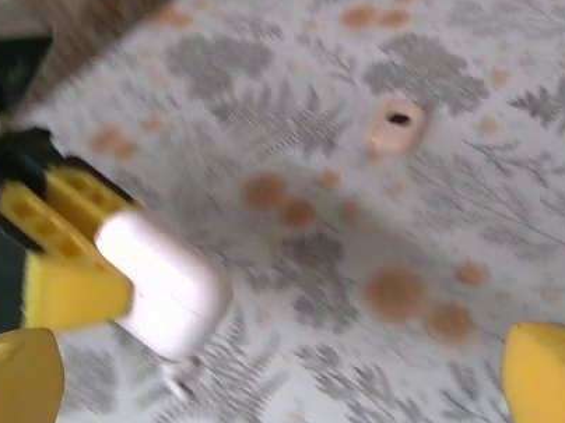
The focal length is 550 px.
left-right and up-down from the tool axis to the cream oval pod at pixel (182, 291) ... Left by 3.5 cm, down by 6.3 cm.
